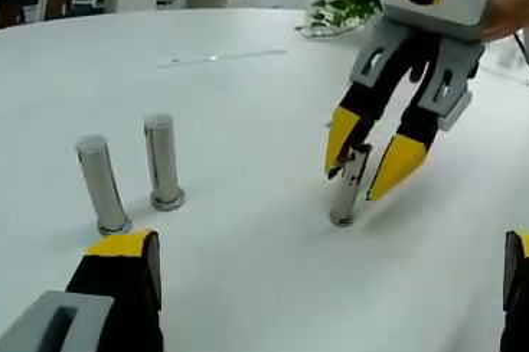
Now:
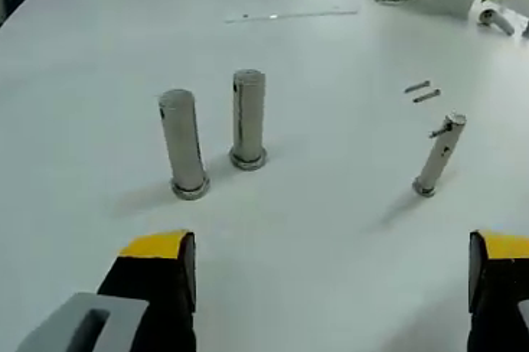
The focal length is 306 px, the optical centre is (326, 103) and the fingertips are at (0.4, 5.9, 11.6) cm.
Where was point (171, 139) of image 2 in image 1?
[91, 182]
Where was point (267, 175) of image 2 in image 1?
[186, 214]
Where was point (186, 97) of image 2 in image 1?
[101, 141]
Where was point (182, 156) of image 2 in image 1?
[102, 199]
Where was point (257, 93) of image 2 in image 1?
[167, 136]
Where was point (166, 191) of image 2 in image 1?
[93, 230]
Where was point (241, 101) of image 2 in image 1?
[153, 145]
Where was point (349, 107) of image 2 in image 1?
[268, 145]
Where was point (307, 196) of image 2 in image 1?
[223, 233]
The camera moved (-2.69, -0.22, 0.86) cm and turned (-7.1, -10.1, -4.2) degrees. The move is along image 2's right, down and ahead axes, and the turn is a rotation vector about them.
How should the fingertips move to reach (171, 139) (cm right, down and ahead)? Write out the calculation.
In image 1: (91, 182)
Lens distortion: too large to triangulate
Depth by eye ≈ 14.7 cm
Right of the camera ≈ -8.3 cm
Down from the camera ≈ 1.9 cm
Offset = (right, down, depth) − fingertips = (-8.3, 1.9, 14.7) − (0.4, 5.9, 11.6) = (-8.7, -4.0, 3.1) cm
Is that point where the fingertips would close? no
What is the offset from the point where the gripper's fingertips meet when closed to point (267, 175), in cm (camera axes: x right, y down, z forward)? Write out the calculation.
In image 1: (186, 214)
Lens distortion: too large to triangulate
Depth by eye ≈ 19.8 cm
Right of the camera ≈ -4.0 cm
Down from the camera ≈ 4.8 cm
Offset = (right, down, depth) − fingertips = (-4.0, 4.8, 19.8) − (0.4, 5.9, 11.6) = (-4.4, -1.1, 8.2) cm
Is that point where the fingertips would close? no
